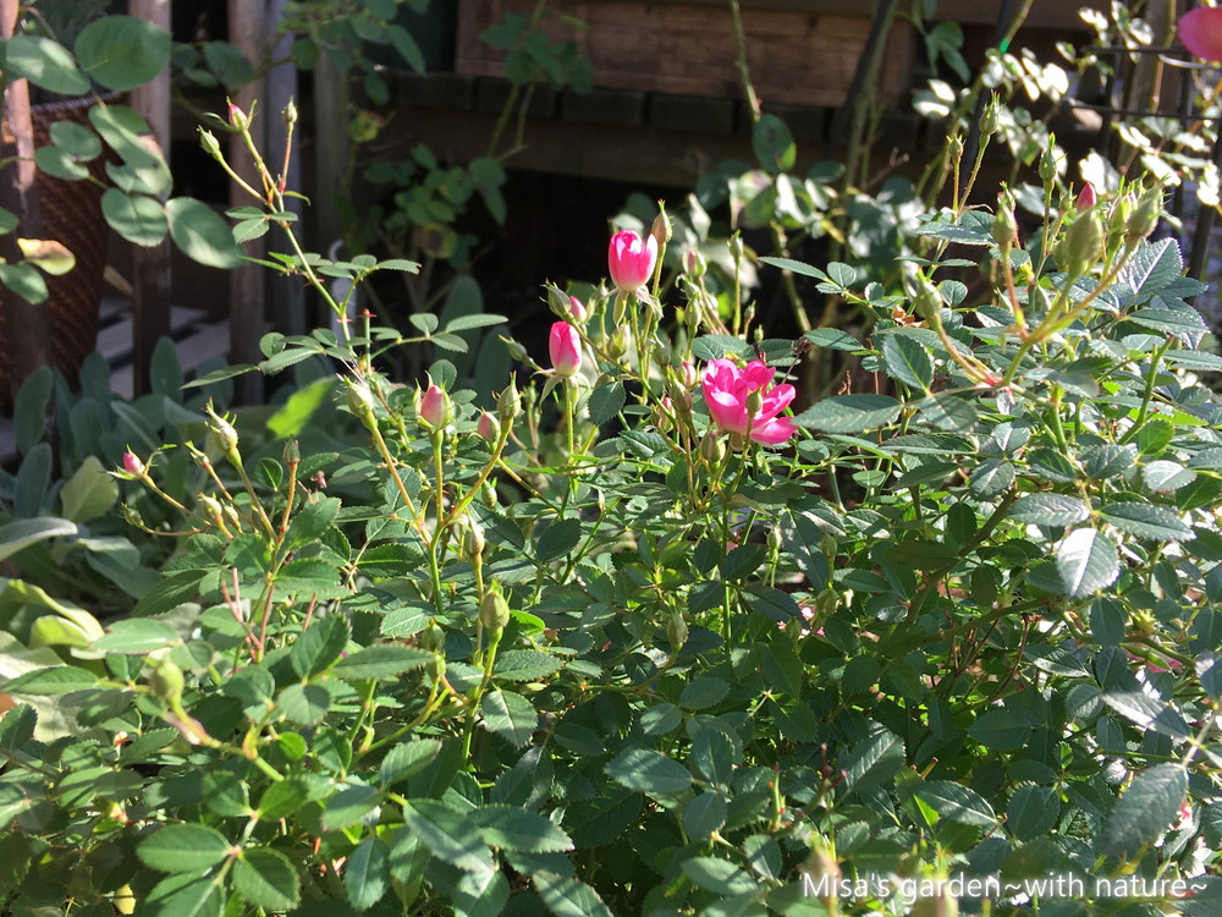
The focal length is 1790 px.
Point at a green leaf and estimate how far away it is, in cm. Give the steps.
Position in the image: (849, 413)
Endpoints: (794, 419), (898, 408)
Size in the image = √((898 − 794)² + (419 − 408)²) = 105 px
True size ≈ 3.5 cm
Distance = focal length × true size ÷ size in the image = 1790 × 3.5 ÷ 105 = 59.7 cm
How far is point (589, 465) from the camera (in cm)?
69.5
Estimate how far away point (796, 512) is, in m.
0.66
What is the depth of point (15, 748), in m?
0.65
